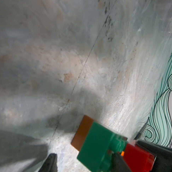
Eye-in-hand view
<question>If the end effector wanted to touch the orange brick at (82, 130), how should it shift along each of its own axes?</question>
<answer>0.0 inches to the left, 0.0 inches up and 1.0 inches forward from the fingertips.</answer>
